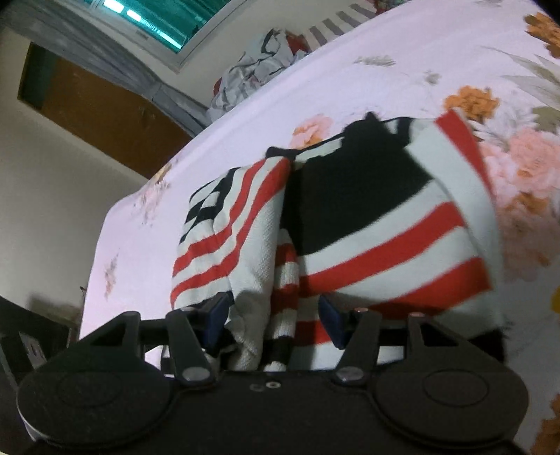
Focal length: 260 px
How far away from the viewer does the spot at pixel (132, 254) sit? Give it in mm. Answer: 521 mm
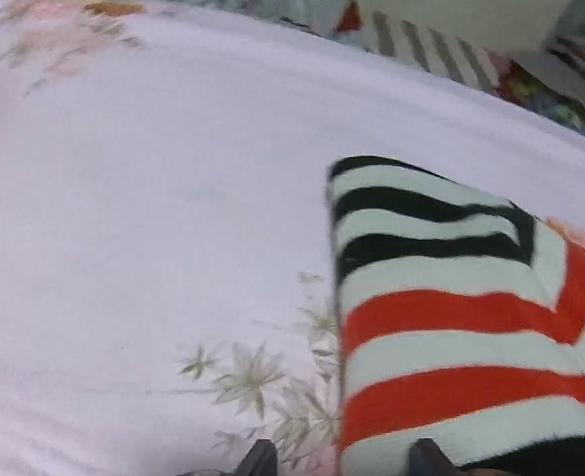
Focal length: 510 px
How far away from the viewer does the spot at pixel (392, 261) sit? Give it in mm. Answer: 214 mm
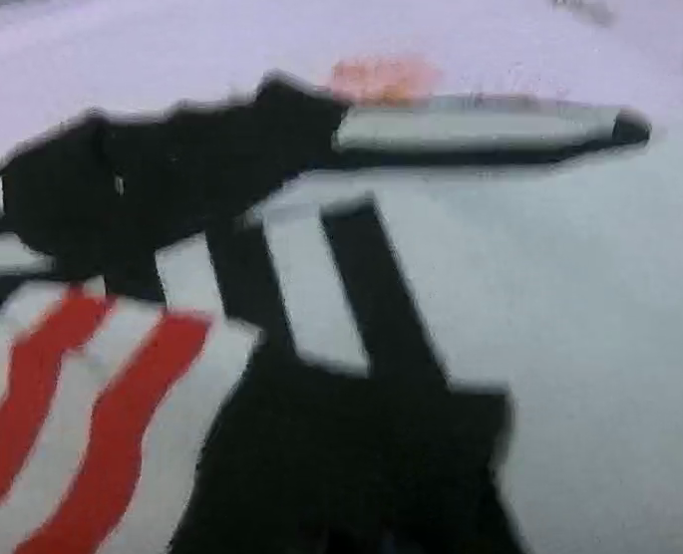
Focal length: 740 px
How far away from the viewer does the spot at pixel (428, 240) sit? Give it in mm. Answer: 237 mm
